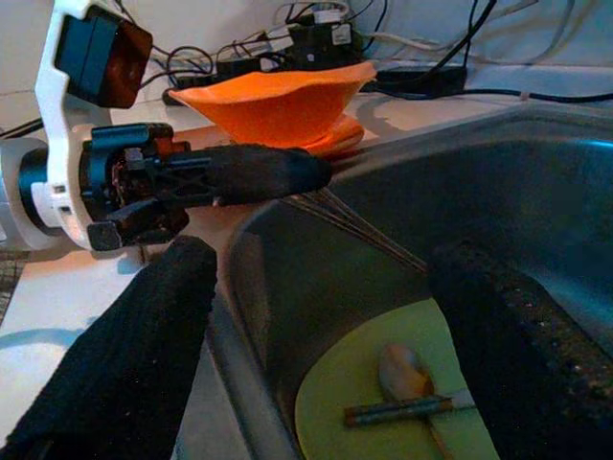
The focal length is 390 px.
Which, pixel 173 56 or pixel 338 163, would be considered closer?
pixel 338 163

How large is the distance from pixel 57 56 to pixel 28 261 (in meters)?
0.152

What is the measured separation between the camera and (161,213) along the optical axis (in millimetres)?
190

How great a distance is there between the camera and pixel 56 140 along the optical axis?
175 millimetres

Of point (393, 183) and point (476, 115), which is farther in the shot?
point (476, 115)

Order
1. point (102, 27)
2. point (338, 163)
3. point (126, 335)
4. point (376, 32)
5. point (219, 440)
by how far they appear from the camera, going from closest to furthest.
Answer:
point (126, 335), point (219, 440), point (102, 27), point (338, 163), point (376, 32)

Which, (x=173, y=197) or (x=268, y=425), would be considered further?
(x=173, y=197)

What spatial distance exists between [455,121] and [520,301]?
0.384 metres

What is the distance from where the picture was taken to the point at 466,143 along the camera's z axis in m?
0.355

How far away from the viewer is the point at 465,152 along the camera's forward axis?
1.157ft

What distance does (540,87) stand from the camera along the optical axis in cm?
43.0

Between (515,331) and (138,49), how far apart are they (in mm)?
199

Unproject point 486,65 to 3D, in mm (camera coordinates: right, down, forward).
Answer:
(232, -207, 500)

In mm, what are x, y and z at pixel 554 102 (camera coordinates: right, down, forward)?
(263, -131, 410)

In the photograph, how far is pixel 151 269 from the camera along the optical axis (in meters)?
0.082

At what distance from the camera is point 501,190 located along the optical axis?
14.03 inches

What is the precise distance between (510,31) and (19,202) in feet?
1.734

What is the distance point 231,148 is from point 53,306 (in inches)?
5.06

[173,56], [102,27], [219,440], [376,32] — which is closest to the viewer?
[219,440]

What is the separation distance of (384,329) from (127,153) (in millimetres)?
274

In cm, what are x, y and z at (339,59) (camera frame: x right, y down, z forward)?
(6.0, -30.9, 72.1)

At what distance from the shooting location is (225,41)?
2.714 ft

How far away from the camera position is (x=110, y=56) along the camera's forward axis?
172 millimetres
